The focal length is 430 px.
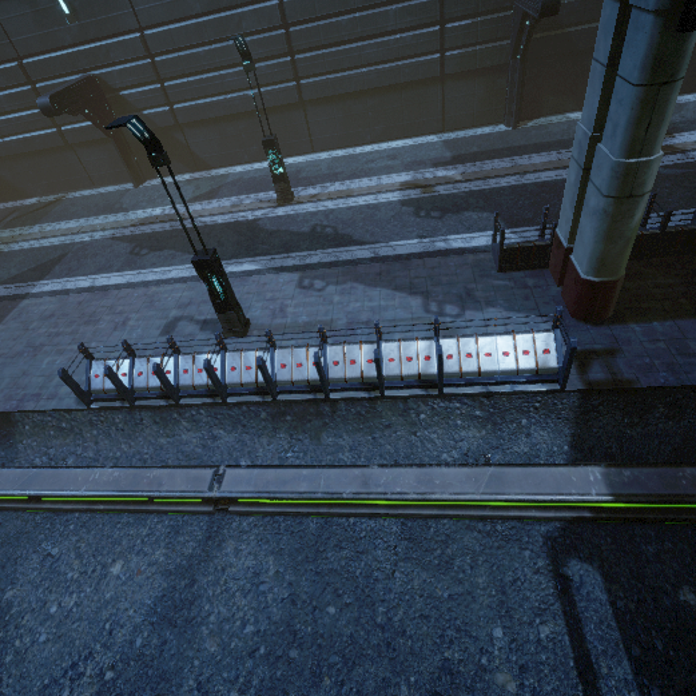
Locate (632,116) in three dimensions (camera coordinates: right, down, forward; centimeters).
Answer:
(444, -364, 680)

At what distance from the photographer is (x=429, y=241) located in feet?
42.8

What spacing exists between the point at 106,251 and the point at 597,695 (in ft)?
60.7

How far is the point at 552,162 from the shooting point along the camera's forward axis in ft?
50.2

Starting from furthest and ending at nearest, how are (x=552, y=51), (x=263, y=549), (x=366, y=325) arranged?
(x=552, y=51)
(x=366, y=325)
(x=263, y=549)

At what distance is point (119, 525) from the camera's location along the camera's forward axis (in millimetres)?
9181

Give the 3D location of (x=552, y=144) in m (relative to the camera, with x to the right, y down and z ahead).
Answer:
(7.70, -7.73, 16.31)

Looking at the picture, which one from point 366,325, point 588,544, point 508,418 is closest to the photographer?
point 588,544

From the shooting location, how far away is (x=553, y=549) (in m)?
7.67

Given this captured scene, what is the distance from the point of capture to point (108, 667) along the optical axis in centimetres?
737

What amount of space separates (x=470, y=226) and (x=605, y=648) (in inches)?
414

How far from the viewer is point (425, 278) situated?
38.7 feet

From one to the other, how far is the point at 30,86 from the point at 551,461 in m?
25.2

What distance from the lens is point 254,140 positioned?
19.7 meters

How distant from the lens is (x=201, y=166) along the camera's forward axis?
20.8 metres

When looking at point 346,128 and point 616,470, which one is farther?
point 346,128

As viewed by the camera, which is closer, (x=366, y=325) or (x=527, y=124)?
(x=366, y=325)

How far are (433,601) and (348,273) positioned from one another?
8.40 meters

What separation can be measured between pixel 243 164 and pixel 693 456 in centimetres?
2005

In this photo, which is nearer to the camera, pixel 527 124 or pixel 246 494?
pixel 246 494

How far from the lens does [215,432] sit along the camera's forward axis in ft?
32.6

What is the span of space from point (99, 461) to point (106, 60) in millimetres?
17282

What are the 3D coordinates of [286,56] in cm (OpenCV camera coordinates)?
(-259, -1212, 1722)
